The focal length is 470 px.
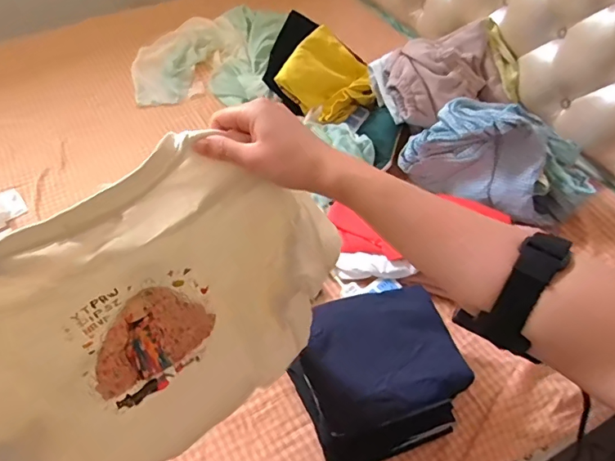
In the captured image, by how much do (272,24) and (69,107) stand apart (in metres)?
0.691

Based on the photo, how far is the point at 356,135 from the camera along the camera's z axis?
1.193 meters

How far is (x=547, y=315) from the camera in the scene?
0.301 metres

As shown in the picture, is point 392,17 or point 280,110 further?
point 392,17

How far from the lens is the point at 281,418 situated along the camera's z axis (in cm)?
85.7

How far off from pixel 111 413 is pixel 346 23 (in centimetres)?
147.0

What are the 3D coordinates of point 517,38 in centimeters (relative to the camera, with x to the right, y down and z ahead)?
(53.3, -49.3, 126.1)

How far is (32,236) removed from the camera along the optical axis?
0.323m

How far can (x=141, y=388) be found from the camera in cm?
51.5

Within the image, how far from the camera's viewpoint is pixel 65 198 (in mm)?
1164

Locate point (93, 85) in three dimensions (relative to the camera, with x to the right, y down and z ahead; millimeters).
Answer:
(-687, -466, 1480)

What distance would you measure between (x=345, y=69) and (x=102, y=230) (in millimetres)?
1079

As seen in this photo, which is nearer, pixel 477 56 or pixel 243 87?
pixel 477 56

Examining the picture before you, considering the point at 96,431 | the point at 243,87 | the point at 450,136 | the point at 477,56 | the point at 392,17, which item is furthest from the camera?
the point at 392,17

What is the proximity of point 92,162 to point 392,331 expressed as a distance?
92.2 centimetres

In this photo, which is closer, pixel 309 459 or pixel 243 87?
pixel 309 459

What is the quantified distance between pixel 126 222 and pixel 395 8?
139.3 cm

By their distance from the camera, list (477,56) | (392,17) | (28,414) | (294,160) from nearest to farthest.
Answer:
(294,160) < (28,414) < (477,56) < (392,17)

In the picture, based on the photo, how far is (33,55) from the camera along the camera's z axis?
5.008 ft

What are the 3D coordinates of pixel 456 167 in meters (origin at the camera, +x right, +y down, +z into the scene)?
(0.340, -0.143, 1.121)

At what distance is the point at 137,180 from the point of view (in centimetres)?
36.4

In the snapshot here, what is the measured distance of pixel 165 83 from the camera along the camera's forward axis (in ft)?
4.714

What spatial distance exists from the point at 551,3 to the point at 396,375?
935 millimetres
